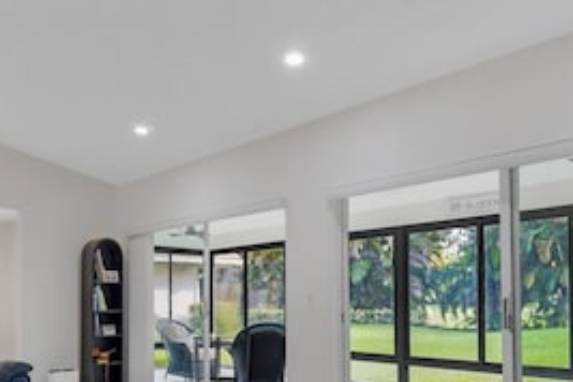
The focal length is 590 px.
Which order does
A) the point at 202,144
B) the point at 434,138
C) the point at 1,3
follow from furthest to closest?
1. the point at 202,144
2. the point at 434,138
3. the point at 1,3

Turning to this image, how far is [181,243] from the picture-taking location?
7566mm

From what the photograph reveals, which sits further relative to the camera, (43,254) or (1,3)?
(43,254)

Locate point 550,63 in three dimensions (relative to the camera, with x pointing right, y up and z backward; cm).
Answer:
(146, 69, -410)

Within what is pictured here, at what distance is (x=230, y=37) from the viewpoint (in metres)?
4.18

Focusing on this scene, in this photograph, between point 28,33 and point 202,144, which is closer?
point 28,33

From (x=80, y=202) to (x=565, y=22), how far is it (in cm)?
516

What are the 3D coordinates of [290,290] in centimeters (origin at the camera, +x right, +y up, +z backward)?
(1, -88, -523)

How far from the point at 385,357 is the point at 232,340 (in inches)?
76.0

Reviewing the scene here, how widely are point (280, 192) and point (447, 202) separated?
2644 mm

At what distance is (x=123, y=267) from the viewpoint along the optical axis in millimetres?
7099

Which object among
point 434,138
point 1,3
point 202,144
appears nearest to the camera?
point 1,3

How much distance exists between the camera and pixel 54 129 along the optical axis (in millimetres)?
5880

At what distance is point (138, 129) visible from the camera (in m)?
5.81

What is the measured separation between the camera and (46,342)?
640cm

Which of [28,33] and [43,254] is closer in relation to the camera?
[28,33]

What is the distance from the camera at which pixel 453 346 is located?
701cm

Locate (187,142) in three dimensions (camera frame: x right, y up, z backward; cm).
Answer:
(-102, 47, -600)

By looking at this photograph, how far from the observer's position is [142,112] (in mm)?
5435

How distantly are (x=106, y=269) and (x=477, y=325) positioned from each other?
4.17m

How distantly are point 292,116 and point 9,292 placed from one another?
4.96 metres

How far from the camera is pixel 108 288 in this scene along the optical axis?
6.95 m

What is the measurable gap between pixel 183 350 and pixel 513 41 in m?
5.14
